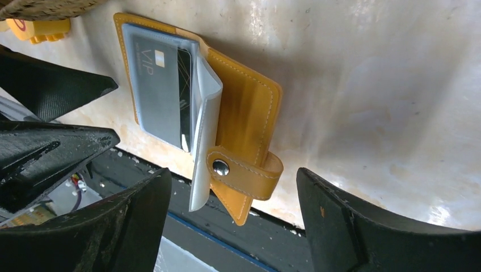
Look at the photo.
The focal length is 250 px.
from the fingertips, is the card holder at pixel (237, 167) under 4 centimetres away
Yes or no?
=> yes
